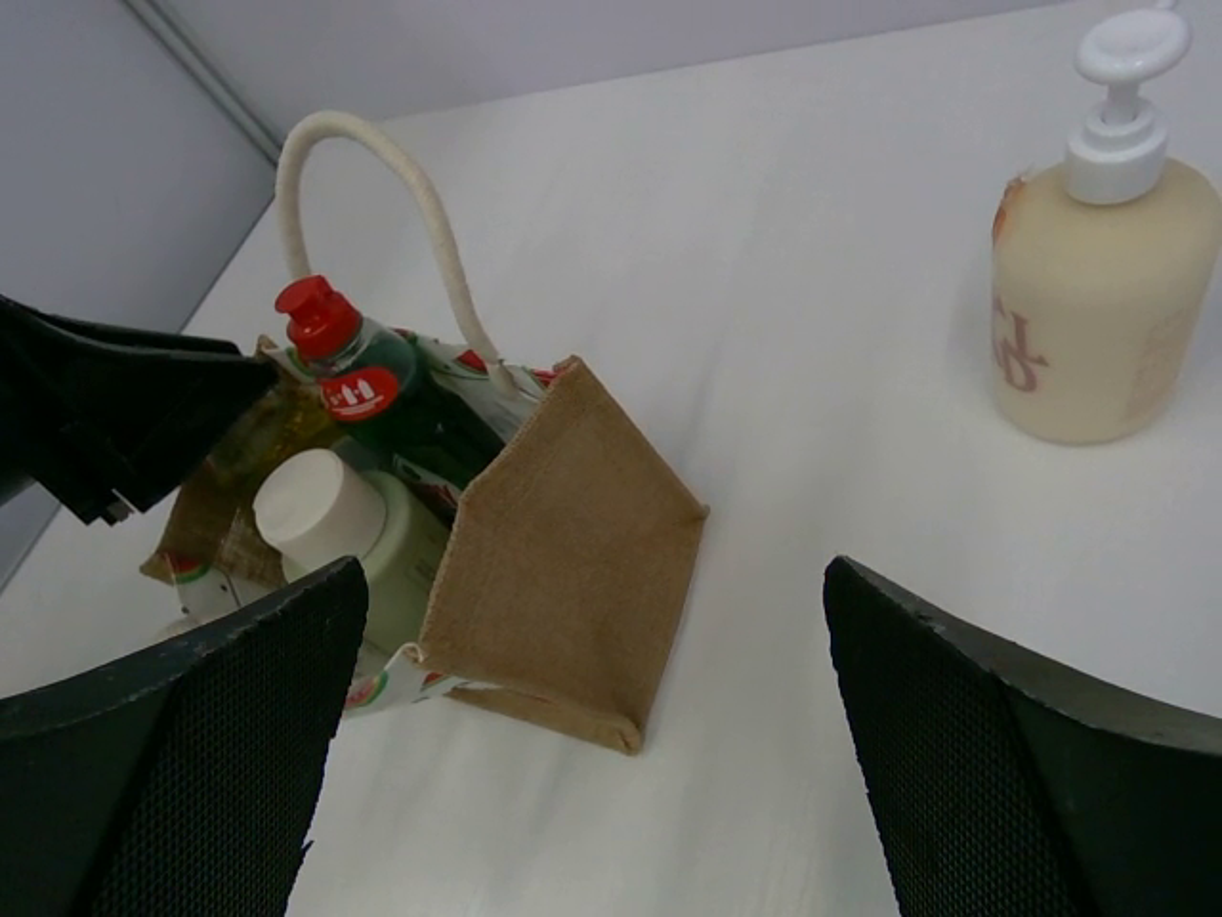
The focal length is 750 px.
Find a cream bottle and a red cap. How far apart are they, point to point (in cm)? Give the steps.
Cream bottle: pixel (1110, 237), depth: about 26.7 cm
Red cap: pixel (325, 319), depth: about 31.4 cm
Gap across the image: about 30.1 cm
Depth gap = 31.4 - 26.7 = 4.7 cm
Distance = sqrt(gap across the image^2 + depth gap^2) = sqrt(30.1^2 + 4.7^2) = 30.5 cm
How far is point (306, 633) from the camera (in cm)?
11.8
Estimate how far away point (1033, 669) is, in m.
0.090
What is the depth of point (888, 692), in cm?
11.4
